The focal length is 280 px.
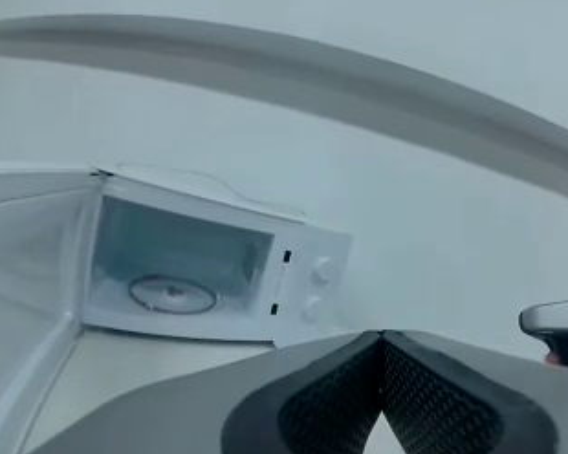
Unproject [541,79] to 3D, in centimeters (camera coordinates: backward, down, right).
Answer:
(-49.7, -43.4, 71.9)

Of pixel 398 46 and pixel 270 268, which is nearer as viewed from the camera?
pixel 270 268

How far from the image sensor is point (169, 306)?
53.9 cm

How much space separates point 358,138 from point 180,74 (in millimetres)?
682

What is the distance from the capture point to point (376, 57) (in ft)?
2.039

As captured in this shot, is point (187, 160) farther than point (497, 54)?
Yes

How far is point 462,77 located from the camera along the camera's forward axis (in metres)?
0.561

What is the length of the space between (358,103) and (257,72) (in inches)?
14.03

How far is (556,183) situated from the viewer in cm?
62.1

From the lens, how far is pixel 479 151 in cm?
69.3

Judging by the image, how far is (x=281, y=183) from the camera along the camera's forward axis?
0.855m

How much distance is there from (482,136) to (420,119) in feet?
0.716

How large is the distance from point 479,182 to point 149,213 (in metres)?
0.920

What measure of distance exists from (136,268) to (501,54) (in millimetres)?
1109

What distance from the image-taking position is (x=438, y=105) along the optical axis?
718 millimetres

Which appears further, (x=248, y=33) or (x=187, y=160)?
(x=187, y=160)

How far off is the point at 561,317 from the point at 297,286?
41.4 centimetres

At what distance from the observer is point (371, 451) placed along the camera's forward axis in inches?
11.97

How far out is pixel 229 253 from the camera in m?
0.722

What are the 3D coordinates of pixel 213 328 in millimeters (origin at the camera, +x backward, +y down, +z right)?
(-513, 182, -132)

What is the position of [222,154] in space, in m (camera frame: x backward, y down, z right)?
(-0.900, -0.227, -0.202)
